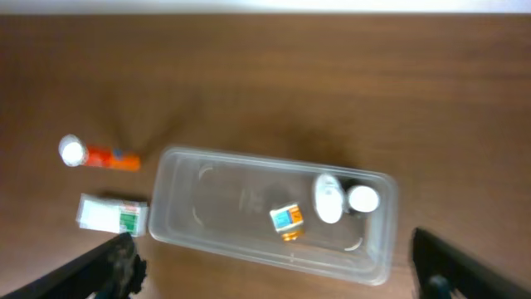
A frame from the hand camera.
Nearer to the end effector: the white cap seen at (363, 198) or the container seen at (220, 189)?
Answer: the white cap
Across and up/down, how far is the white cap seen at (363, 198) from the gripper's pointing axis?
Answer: right: 4.6 inches, then down: 4.4 inches
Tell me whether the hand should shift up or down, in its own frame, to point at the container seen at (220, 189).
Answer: down
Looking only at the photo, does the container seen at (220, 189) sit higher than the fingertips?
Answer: yes
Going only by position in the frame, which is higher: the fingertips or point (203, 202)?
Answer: point (203, 202)
